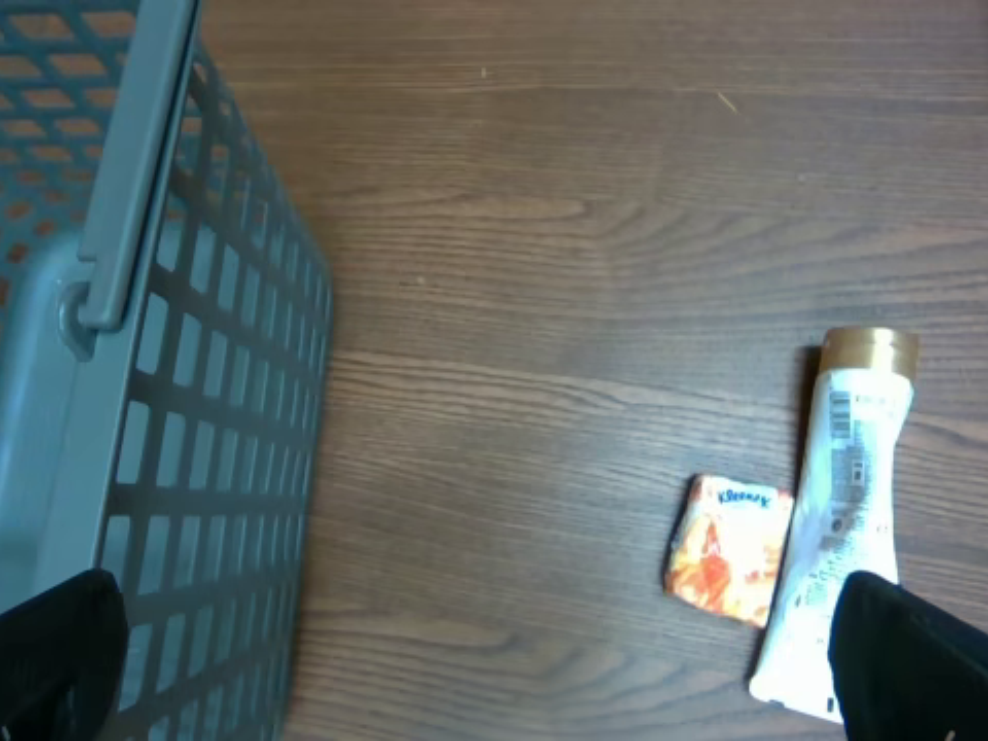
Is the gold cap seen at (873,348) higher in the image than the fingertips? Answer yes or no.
Yes.
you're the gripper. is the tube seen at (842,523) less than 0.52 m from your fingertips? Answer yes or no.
Yes
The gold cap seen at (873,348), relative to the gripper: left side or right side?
Right!
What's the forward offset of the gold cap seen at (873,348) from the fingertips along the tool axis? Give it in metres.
Approximately 0.257 m.
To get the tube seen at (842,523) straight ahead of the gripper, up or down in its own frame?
Down.
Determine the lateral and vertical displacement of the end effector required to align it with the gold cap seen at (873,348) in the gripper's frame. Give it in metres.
Right by 0.218 m, down by 0.074 m.
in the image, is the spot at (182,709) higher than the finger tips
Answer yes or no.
No.
